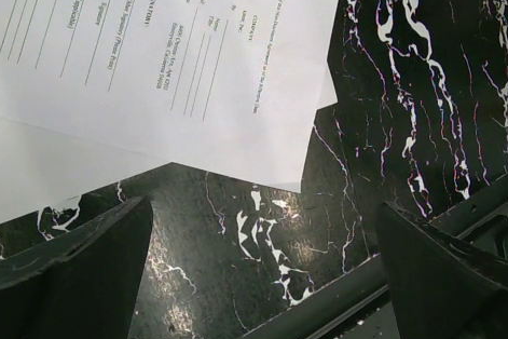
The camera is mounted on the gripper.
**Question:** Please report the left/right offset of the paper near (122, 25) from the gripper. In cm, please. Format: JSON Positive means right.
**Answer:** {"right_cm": -8.9}

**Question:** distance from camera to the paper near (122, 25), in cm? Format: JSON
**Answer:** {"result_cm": 25.2}

